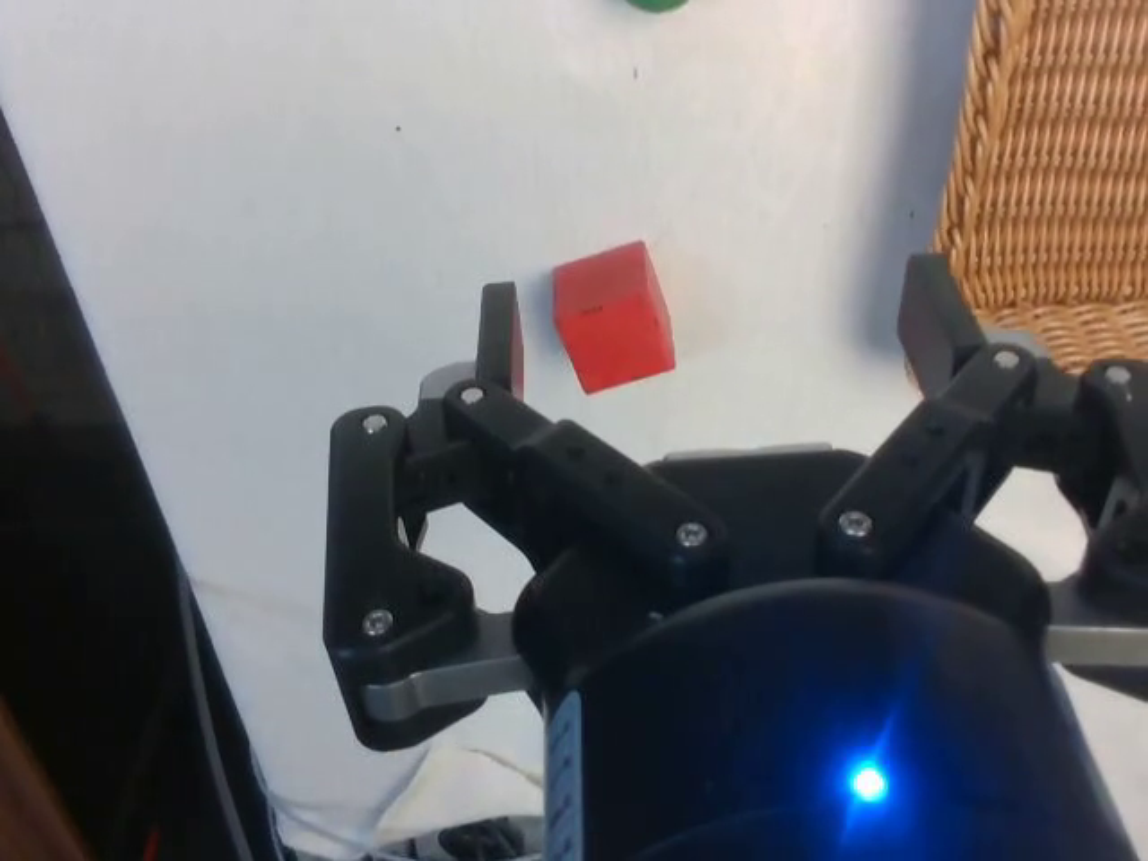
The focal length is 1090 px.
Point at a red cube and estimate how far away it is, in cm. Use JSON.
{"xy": [616, 318], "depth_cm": 52.1}
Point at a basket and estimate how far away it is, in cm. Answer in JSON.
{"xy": [1048, 198], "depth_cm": 52.0}
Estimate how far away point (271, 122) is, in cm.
51.4
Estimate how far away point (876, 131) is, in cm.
51.5
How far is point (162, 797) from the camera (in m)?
1.183
